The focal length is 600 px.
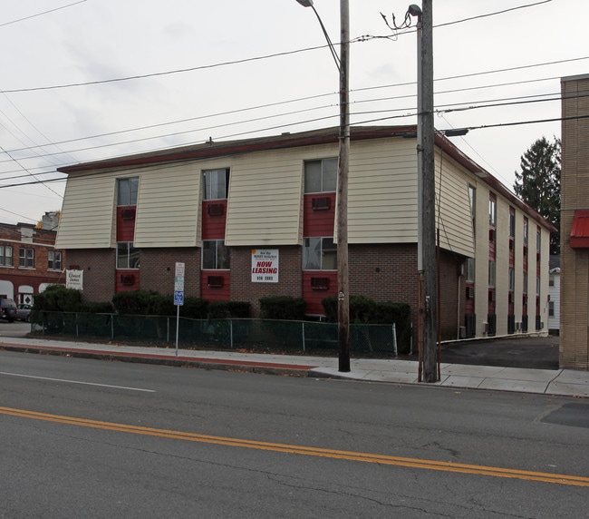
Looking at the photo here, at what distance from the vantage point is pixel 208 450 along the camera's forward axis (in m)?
6.86

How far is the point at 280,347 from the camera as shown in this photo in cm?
1988

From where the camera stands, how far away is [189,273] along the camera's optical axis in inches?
965

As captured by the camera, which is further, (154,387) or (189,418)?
(154,387)

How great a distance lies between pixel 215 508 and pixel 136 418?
403cm

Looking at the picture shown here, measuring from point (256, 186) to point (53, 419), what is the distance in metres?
15.3

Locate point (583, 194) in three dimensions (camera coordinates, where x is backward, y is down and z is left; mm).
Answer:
(-15836, -1716, -7646)

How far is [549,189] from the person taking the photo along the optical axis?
64375 millimetres

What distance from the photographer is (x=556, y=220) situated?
209 ft

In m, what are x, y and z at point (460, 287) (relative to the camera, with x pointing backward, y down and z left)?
(-24.19, 1.12, -6.73)

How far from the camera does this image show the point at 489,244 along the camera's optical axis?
2788 centimetres

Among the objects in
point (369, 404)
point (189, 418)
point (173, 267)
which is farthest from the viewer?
point (173, 267)

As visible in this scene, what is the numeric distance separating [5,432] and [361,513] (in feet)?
16.4

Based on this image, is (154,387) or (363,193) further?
(363,193)

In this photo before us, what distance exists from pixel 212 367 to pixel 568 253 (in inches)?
397

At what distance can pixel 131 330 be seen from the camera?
22844mm

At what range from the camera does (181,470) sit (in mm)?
6031

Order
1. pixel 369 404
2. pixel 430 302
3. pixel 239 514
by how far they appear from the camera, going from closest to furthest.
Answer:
pixel 239 514
pixel 369 404
pixel 430 302

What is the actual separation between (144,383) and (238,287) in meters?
10.7

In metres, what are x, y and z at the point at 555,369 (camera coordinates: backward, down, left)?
(-15.59, 2.87, -6.79)

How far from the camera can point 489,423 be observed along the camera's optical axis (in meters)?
8.88

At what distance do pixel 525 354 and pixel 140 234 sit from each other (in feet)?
51.7

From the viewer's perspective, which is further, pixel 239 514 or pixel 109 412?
pixel 109 412
